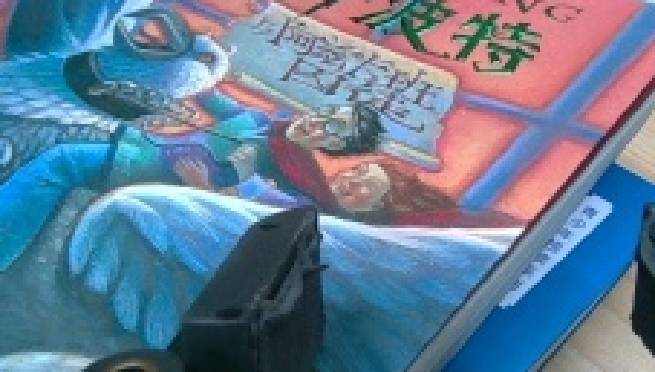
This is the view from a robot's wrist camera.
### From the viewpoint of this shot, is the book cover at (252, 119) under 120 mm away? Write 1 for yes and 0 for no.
0

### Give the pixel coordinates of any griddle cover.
I don't see any griddle cover in this image.

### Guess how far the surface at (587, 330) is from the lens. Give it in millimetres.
I'd estimate 169 mm.

